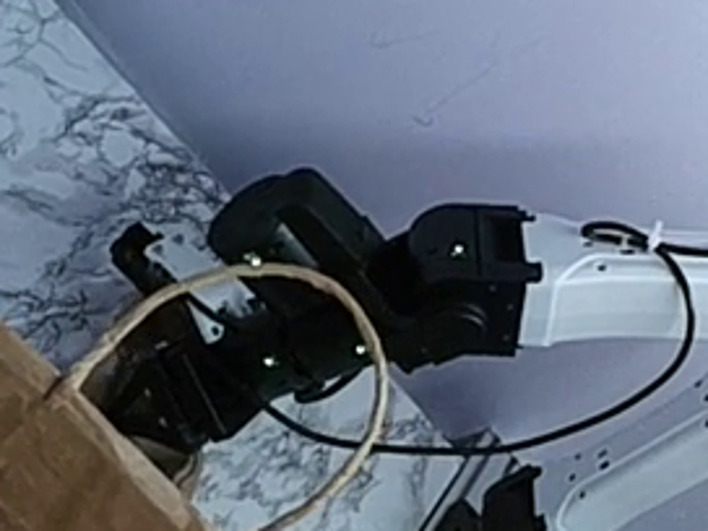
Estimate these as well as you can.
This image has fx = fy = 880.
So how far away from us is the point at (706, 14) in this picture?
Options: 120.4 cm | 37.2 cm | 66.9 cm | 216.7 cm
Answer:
66.9 cm
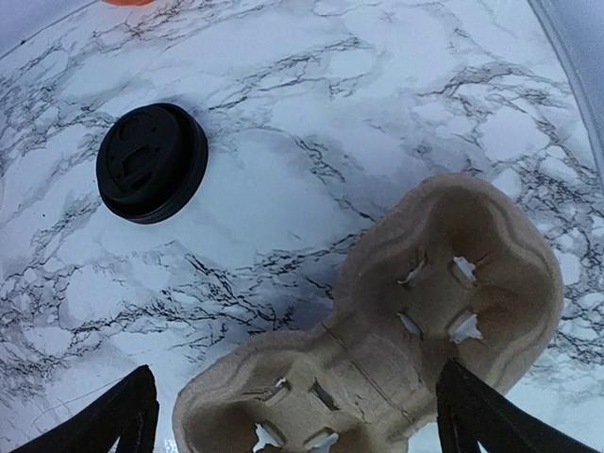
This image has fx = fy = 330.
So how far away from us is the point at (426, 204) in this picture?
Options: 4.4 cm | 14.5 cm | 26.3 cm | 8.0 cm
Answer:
14.5 cm
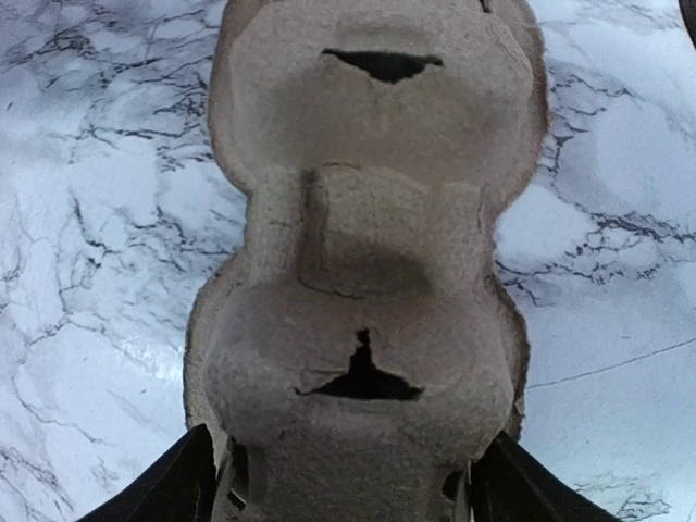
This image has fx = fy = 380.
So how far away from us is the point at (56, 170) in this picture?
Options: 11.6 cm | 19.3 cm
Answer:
11.6 cm
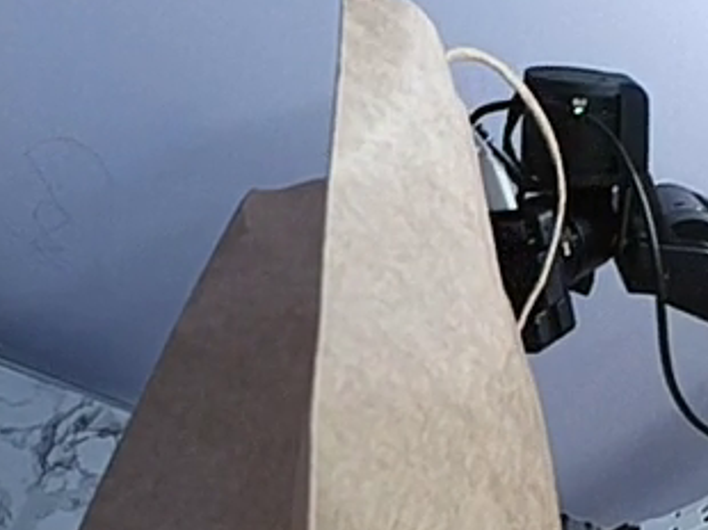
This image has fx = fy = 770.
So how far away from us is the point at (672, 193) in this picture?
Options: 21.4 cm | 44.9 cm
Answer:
44.9 cm
